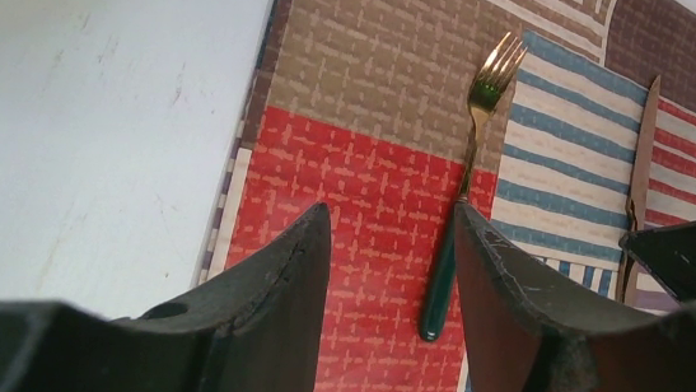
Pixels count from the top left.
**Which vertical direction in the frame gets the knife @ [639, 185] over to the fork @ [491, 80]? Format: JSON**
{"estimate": "up"}

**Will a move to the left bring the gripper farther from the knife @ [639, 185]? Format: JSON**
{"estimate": true}

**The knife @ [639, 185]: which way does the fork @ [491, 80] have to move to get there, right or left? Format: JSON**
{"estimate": "right"}

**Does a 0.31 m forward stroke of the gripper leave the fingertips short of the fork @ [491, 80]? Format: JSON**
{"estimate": false}

